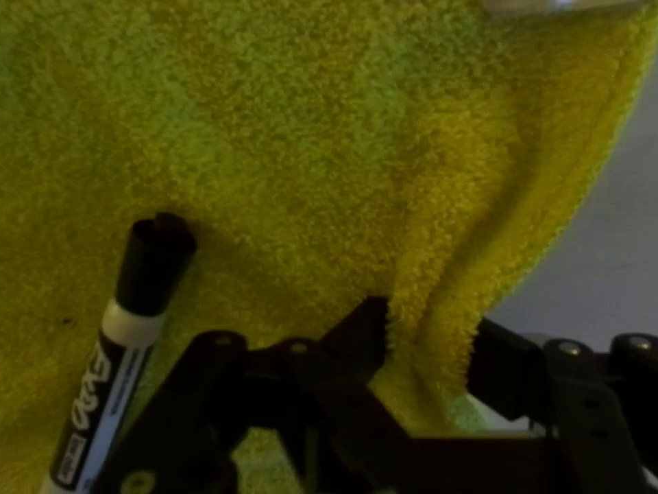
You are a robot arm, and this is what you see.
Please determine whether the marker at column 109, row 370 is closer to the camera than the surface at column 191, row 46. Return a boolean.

false

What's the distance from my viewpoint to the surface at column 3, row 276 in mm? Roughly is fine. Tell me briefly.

Close to 153 millimetres.

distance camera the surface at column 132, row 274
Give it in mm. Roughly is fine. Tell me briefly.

Maybe 140 millimetres.

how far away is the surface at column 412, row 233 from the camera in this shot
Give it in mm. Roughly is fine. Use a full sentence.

The camera is 148 millimetres from the surface at column 412, row 233.

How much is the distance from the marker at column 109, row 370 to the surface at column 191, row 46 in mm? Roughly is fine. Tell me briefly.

About 98 millimetres.

